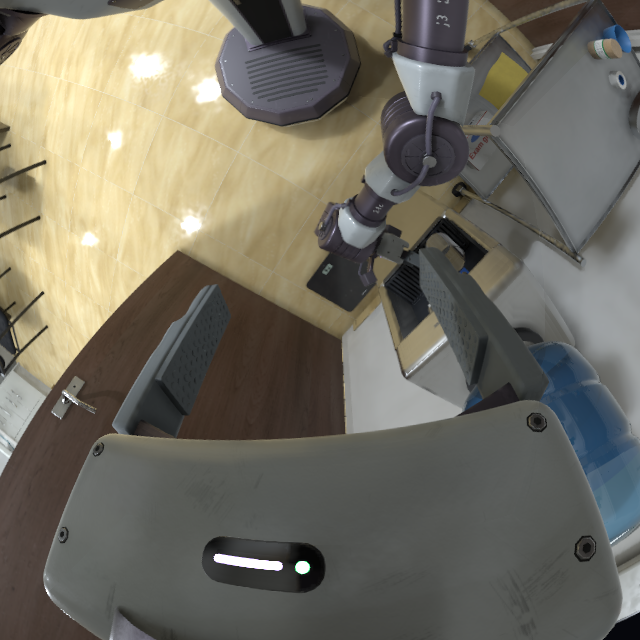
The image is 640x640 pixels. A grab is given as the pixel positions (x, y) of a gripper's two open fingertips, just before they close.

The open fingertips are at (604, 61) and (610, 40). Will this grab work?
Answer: Yes

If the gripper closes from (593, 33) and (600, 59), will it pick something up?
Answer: No

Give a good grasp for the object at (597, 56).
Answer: [[600, 35], [611, 62]]

